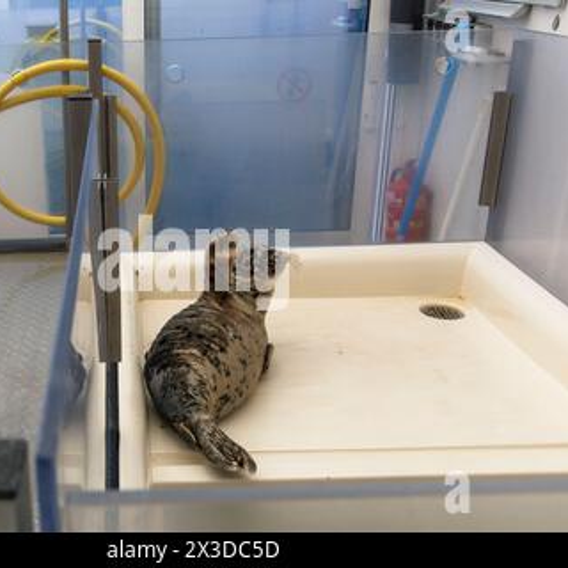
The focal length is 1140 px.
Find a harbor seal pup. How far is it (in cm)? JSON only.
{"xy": [215, 350], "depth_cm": 250.8}
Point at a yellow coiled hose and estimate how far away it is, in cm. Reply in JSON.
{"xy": [64, 91], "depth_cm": 316.9}
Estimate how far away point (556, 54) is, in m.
2.906
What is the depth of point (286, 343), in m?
2.850
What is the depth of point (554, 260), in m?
2.938
